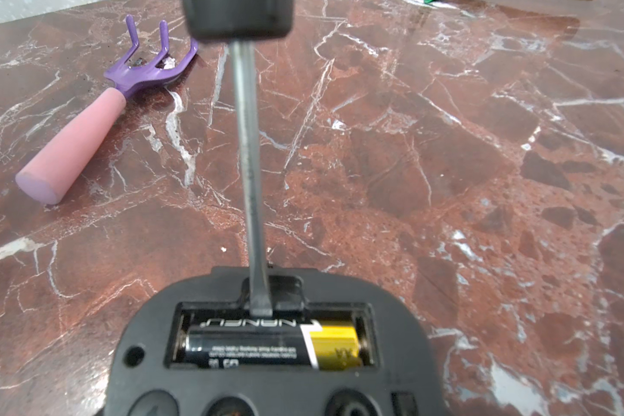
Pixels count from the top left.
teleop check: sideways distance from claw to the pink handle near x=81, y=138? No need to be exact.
left by 13 centimetres

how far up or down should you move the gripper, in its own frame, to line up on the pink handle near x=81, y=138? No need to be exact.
up by 5 centimetres

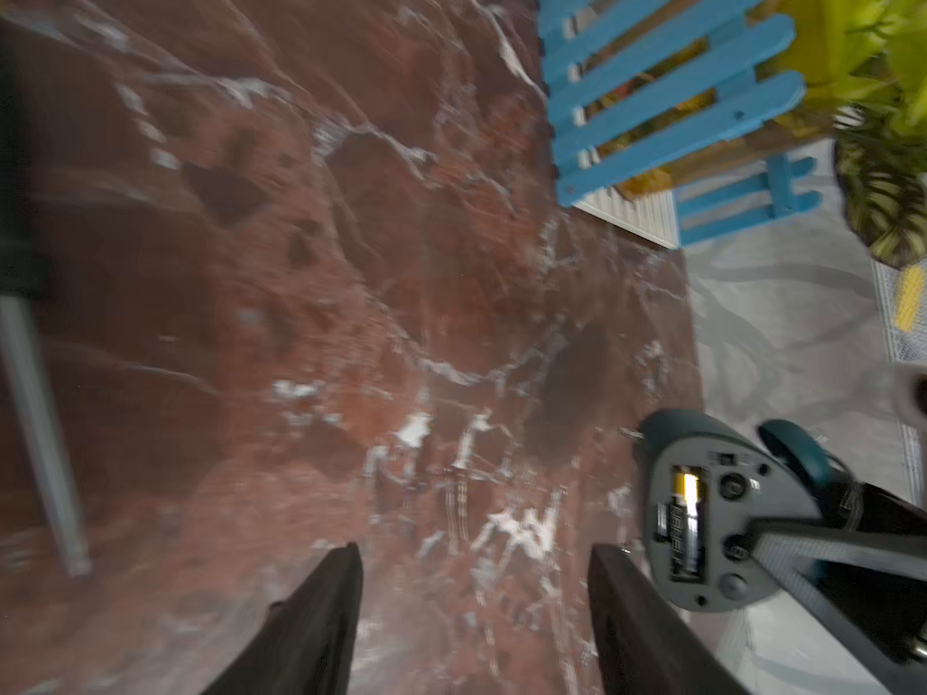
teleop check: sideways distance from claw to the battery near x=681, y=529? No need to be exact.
right by 10 centimetres

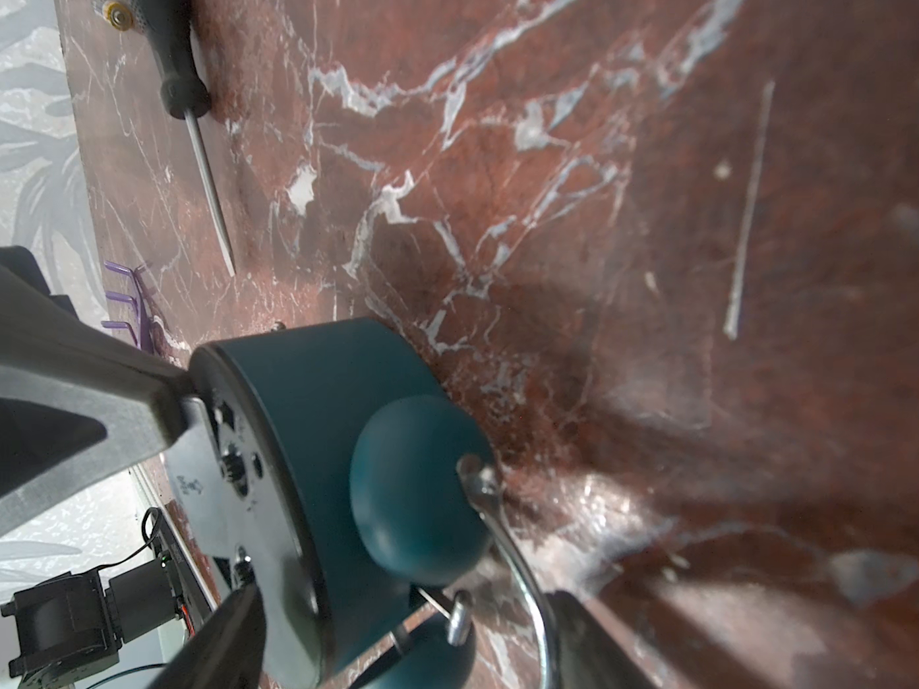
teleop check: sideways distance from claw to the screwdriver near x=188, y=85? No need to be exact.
left by 10 centimetres

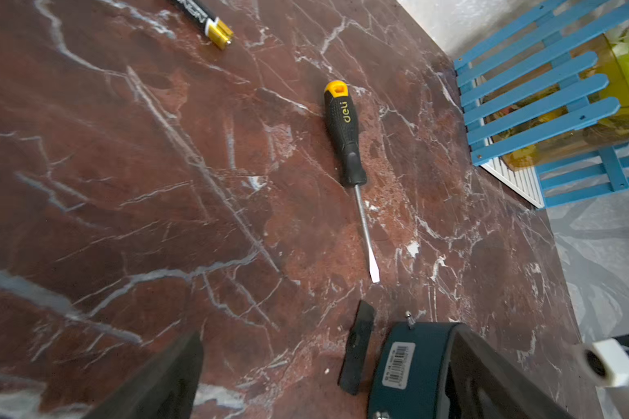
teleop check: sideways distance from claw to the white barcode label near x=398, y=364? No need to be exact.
right by 5 centimetres

